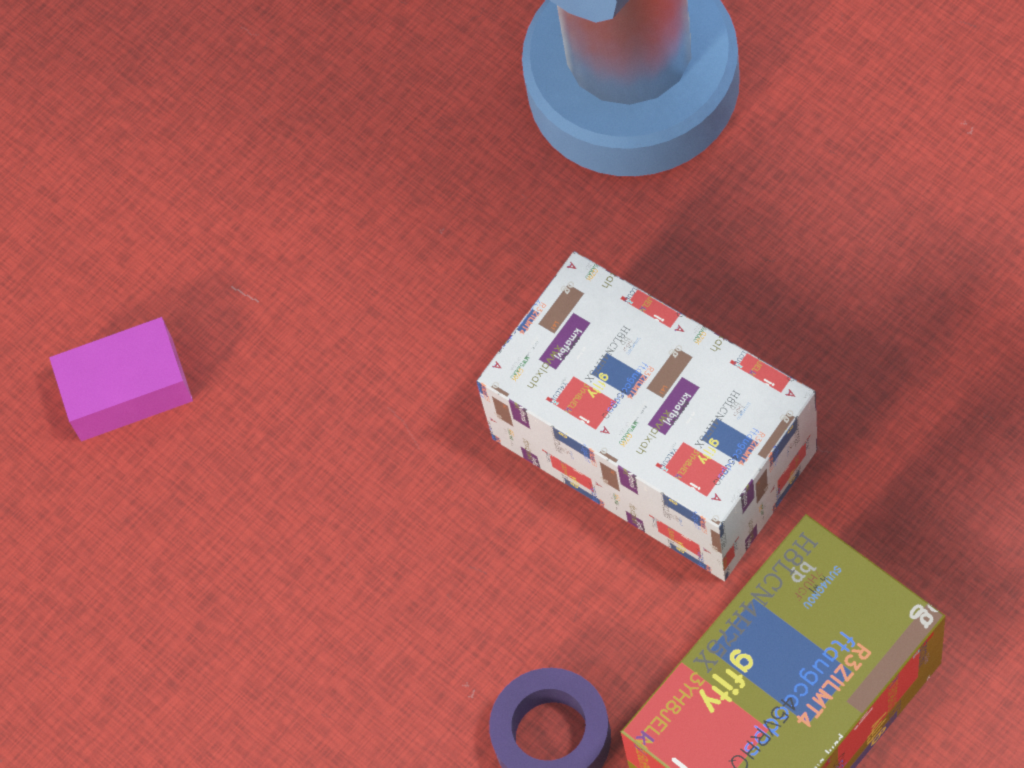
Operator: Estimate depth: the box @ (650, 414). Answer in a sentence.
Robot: The estimated depth of the box @ (650, 414) from the camera is 4.1 ft.
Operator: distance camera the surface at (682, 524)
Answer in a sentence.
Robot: From where the picture was taken, the surface at (682, 524) is about 4.1 ft away.
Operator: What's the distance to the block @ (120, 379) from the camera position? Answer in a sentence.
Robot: As far as I can tell, the block @ (120, 379) is 4.4 ft from the camera.
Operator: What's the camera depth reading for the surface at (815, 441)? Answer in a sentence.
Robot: Relative to the camera, the surface at (815, 441) sits at a depth of 4.3 ft.
